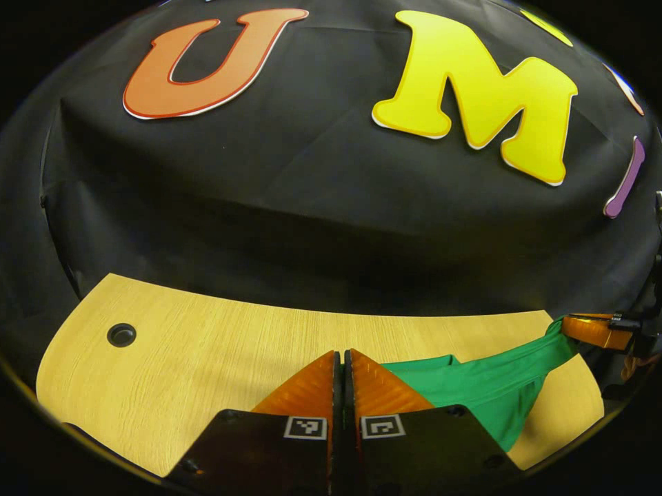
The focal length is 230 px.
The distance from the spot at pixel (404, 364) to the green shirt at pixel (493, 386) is 16 cm.
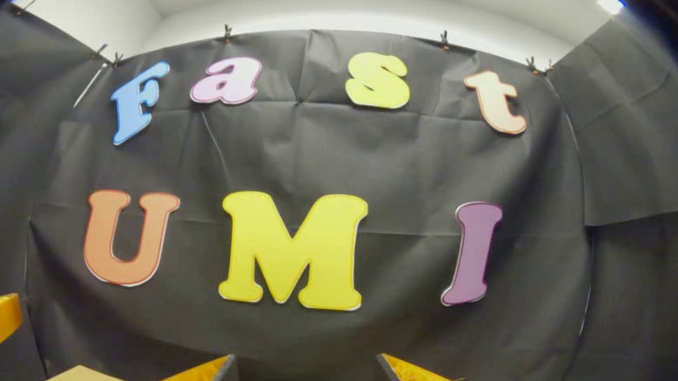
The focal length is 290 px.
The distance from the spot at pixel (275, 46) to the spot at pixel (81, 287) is 111 cm.
